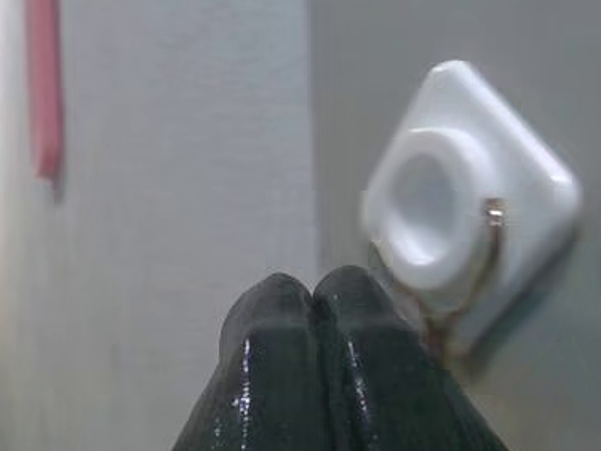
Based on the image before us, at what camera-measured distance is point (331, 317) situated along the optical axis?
8.2 cm

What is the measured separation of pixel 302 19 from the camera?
16.8 centimetres

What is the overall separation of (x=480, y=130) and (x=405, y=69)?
2.5cm

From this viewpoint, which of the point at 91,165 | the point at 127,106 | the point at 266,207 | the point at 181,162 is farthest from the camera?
the point at 91,165

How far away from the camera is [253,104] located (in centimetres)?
19.4

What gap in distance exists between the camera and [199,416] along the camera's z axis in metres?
0.067

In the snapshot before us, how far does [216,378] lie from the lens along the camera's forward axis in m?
0.072

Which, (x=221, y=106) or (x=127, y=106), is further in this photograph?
(x=127, y=106)

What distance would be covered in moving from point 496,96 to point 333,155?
0.051m

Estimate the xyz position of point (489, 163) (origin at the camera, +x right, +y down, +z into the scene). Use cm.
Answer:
(3.0, -1.0, 10.6)

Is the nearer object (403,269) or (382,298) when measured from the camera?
(382,298)

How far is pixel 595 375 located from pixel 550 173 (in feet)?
0.099

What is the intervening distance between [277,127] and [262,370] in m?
0.120

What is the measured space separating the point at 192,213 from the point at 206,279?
0.092ft

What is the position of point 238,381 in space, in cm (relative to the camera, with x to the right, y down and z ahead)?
(-0.7, 1.6, 6.8)

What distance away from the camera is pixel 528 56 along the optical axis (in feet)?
0.334

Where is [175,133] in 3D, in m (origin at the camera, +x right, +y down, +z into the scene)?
(-0.050, -0.036, 0.258)

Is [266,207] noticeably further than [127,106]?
No

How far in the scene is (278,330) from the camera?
7.5 cm

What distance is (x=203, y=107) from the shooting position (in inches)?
9.06

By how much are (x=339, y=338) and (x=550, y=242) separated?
42mm

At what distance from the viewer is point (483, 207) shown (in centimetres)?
10.5

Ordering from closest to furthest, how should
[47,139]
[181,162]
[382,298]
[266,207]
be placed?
[382,298], [266,207], [181,162], [47,139]
